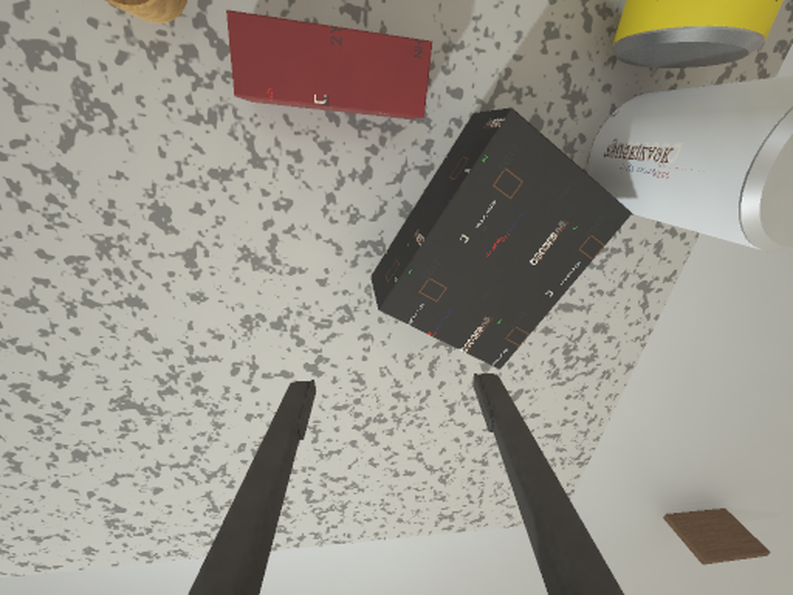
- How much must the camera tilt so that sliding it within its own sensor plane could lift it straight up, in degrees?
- 63°
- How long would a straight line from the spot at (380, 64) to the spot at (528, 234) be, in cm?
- 11.6 centimetres
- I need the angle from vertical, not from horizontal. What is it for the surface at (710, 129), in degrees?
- 0°
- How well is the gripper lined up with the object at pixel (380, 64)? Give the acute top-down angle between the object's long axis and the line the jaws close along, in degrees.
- 7°
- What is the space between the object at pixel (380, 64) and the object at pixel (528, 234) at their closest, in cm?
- 3.1 centimetres
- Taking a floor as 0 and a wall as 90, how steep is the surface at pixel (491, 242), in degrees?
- 0°
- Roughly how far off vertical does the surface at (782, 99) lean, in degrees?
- 0°
